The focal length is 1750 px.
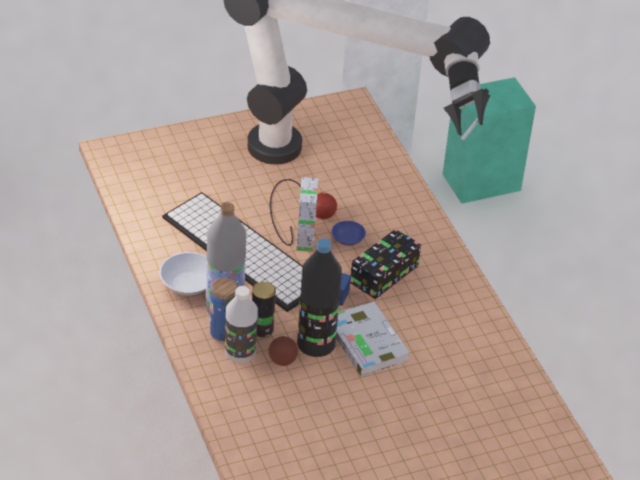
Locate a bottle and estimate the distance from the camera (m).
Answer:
[241, 327], 3.839 m

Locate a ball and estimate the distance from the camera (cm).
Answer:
[283,351], 387.0 cm

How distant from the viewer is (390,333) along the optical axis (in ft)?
13.037

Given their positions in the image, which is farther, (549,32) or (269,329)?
(549,32)

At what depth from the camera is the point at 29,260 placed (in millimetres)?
5323

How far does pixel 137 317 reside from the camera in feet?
16.965

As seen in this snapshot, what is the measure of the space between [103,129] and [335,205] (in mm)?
1742

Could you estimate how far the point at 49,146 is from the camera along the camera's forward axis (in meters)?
5.720

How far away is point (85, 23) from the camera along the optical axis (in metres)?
6.225

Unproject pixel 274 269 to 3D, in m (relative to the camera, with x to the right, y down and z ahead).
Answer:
(-0.107, 0.070, 4.118)

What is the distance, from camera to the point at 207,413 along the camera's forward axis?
12.468ft

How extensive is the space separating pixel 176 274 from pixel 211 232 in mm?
277

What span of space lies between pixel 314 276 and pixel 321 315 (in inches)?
4.40

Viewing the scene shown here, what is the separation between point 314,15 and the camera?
4165 mm

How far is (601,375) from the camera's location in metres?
5.103

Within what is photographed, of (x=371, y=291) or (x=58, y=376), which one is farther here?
(x=58, y=376)

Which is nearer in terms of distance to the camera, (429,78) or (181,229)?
(181,229)

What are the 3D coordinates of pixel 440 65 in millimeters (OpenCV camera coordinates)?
(289, -419, 4195)

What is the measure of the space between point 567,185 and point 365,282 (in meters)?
1.808
